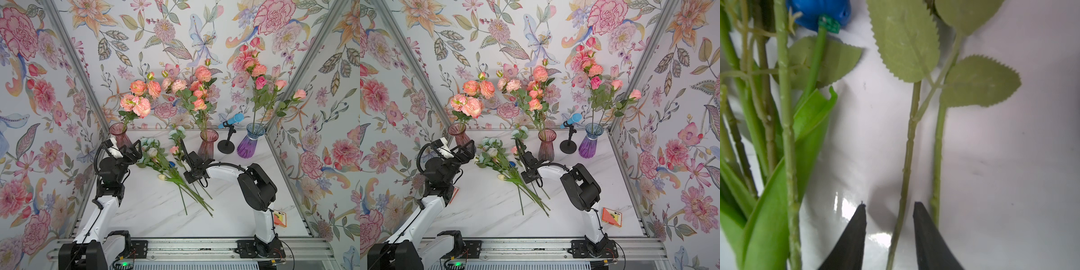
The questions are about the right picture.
[request] how far to the thin stem near (907, 151) from the fingertips
Measure in centimeters. Answer in a sentence.
[reply] It measures 3.9 centimetres.
